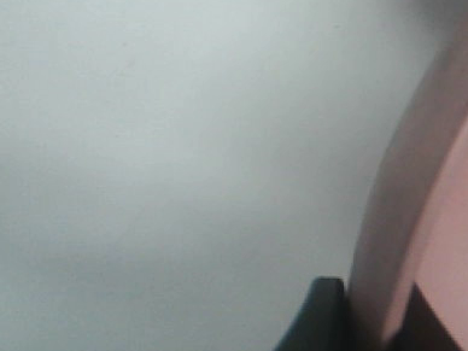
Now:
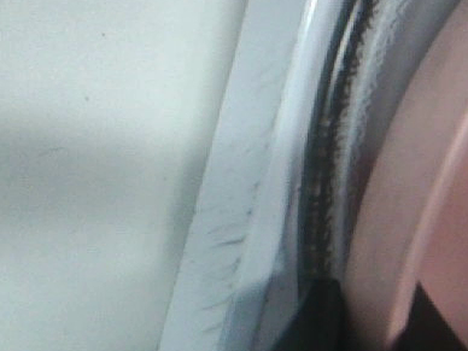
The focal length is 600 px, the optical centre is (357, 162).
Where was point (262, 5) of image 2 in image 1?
out of view
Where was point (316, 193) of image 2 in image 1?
out of view
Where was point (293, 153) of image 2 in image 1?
out of view
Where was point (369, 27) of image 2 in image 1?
out of view
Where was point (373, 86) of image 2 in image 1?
out of view
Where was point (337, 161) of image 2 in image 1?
out of view
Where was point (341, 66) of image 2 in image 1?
out of view
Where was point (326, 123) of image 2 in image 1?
out of view
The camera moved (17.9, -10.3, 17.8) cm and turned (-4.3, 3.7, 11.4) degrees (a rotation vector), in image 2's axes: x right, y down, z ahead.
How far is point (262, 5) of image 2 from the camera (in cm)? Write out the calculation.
Match in image 1: out of view, so can't triangulate
Depth: about 13.5 cm
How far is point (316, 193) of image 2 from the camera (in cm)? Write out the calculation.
Match in image 1: out of view, so can't triangulate
Depth: about 12.5 cm
